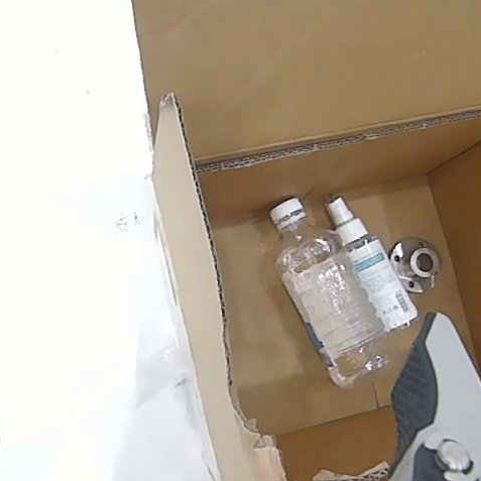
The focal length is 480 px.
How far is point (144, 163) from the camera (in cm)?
48.8
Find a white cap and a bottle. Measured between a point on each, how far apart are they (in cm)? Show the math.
White cap: at (292, 206), depth ≈ 44.7 cm
Bottle: at (342, 321), depth ≈ 44.7 cm
Offset across the image ≈ 11.6 cm
Depth offset = 44.7 - 44.7 = 0.0 cm
Distance = √(offset across the image² + depth offset²) = √(11.6² + 0.0²) = 11.6 cm
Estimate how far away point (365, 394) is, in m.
0.477
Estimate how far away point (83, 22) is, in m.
0.495
